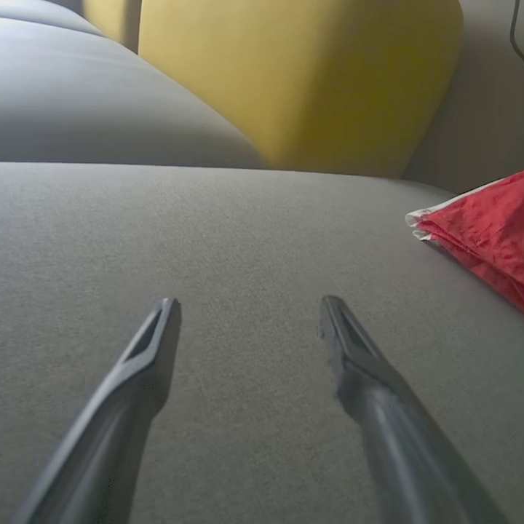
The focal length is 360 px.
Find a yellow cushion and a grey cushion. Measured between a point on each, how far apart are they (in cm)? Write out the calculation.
Yellow cushion: pixel (321, 71), depth ≈ 58.0 cm
Grey cushion: pixel (30, 92), depth ≈ 57.6 cm
Gap in the image plane ≈ 47.9 cm
Depth gap = 58.0 - 57.6 = 0.4 cm
Total distance = √(gap in the image plane² + depth gap²) = √(47.9² + 0.4²) = 47.9 cm
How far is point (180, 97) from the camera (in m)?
0.79
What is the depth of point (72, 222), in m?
0.26
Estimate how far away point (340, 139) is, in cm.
65.5
